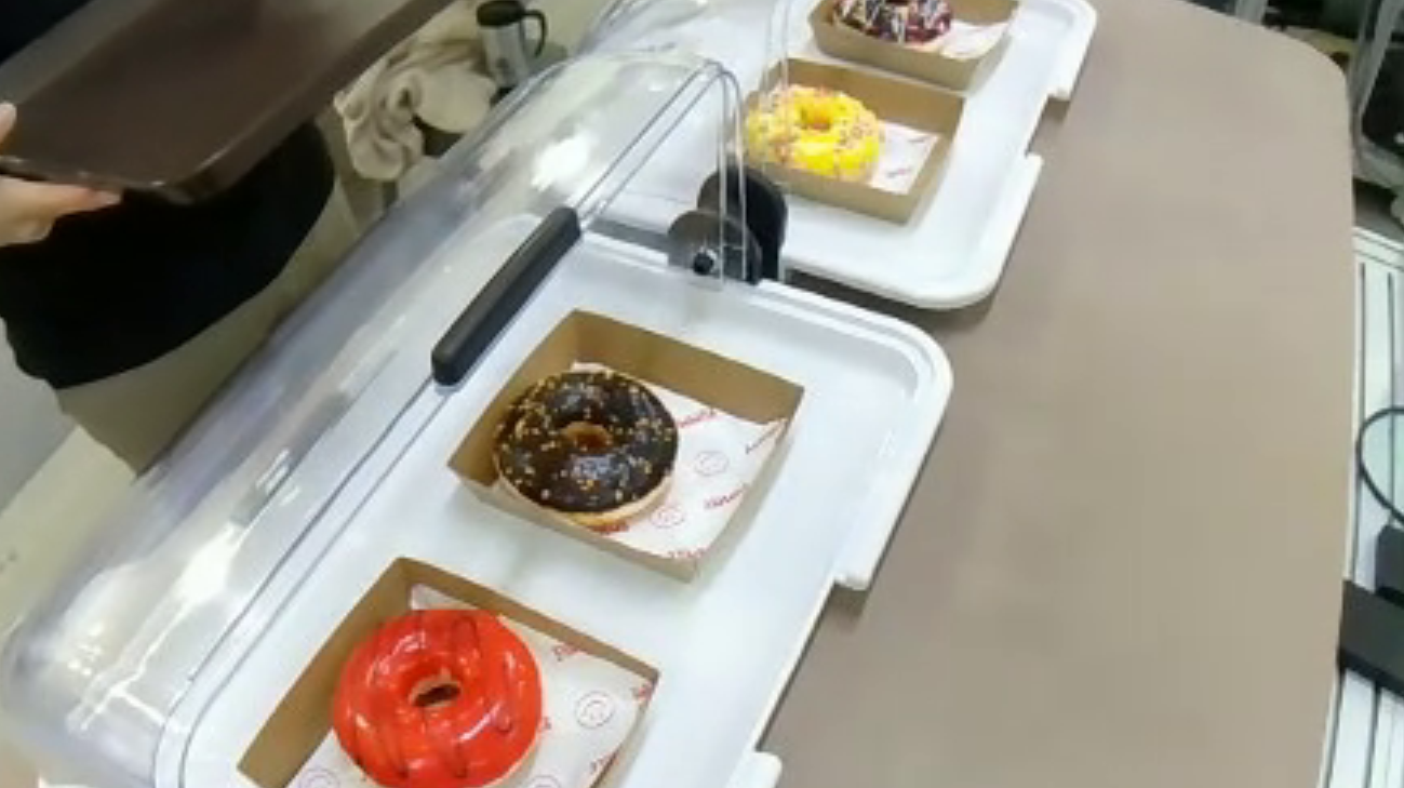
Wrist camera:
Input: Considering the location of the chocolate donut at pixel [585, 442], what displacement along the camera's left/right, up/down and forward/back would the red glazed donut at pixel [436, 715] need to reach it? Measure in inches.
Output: 2.2 right, then 4.8 up, then 4.1 forward
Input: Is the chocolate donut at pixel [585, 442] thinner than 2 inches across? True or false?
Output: False
